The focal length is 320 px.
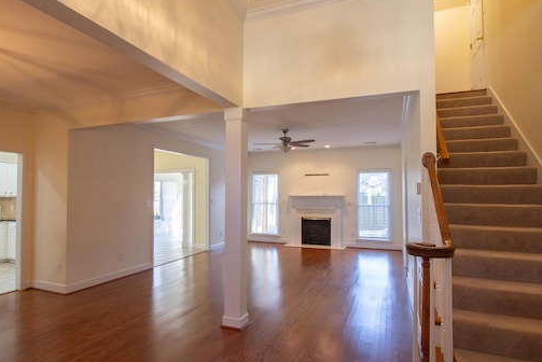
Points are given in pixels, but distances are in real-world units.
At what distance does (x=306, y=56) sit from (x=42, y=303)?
4429mm

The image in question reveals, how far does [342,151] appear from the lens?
29.3ft

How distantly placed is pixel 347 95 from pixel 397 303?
2.80m

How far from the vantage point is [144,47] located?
1995 millimetres

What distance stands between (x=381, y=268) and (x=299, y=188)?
3.59m

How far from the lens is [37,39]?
259cm

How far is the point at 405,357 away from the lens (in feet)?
9.35

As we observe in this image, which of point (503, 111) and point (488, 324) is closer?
point (488, 324)

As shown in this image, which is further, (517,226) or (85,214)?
(85,214)

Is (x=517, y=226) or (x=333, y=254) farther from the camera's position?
(x=333, y=254)

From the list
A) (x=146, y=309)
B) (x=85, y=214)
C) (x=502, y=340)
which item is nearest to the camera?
(x=502, y=340)

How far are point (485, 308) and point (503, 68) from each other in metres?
3.35

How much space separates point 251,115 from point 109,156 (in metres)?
2.42

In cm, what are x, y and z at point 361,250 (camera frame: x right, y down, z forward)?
(223, 174, 823)

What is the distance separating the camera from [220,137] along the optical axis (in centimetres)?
709

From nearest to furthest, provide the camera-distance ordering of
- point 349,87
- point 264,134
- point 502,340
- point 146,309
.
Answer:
1. point 502,340
2. point 349,87
3. point 146,309
4. point 264,134

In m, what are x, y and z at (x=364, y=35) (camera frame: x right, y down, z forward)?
(0.84, -1.32, 3.06)

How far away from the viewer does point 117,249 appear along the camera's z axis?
17.2ft

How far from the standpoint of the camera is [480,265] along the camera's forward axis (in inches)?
106

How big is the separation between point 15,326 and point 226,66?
11.6 feet

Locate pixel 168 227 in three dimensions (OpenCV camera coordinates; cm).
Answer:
(-372, 170, 1141)

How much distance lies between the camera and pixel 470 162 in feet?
12.6

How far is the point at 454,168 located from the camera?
383cm
